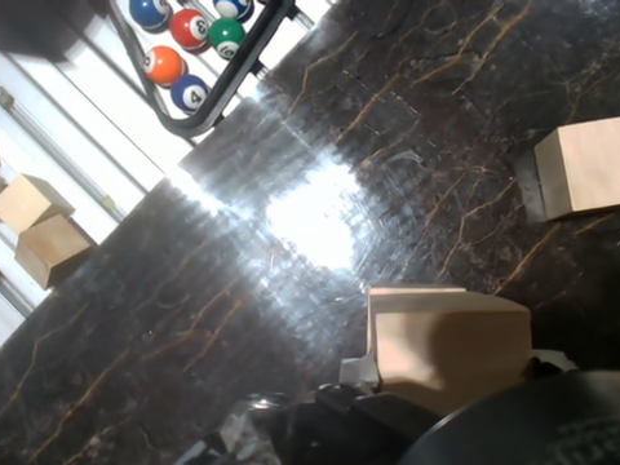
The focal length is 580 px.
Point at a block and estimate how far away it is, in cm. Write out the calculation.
Position in the image: (592, 154)
Opposite edges: (585, 123), (602, 208)
Span in the image = √((602 − 585)² + (208 − 123)²) = 87 px
Real span ≈ 5.0 cm
Depth = focal length × real span / span in the image = 580 × 5.0 / 87 = 33.3 cm
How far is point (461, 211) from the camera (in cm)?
39.0
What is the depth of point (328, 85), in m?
0.398
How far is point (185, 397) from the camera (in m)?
0.388
